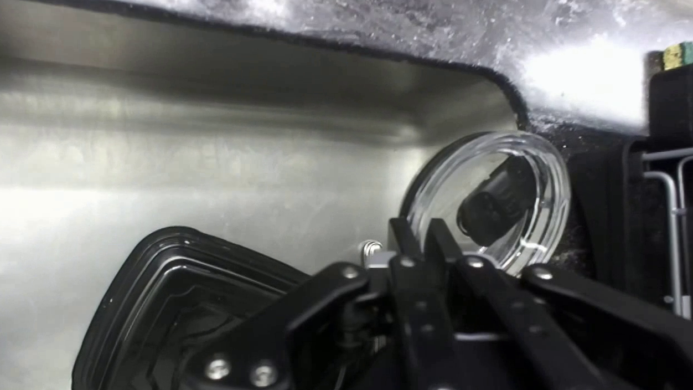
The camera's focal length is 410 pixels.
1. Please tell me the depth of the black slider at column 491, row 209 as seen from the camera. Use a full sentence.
The range from the camera to the black slider at column 491, row 209 is 19.4 cm.
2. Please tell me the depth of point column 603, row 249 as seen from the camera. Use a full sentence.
The range from the camera to point column 603, row 249 is 28.3 cm.
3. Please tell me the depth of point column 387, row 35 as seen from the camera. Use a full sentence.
The range from the camera to point column 387, row 35 is 23.8 cm.
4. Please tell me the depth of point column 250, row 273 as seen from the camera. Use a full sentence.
The range from the camera to point column 250, row 273 is 31.6 cm.
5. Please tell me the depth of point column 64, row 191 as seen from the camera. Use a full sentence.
The range from the camera to point column 64, row 191 is 27.8 cm.
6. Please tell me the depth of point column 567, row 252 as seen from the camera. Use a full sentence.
The range from the camera to point column 567, row 252 is 29.9 cm.
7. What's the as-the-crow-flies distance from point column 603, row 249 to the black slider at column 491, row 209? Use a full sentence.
Going straight from point column 603, row 249 to the black slider at column 491, row 209 covers 14.5 cm.
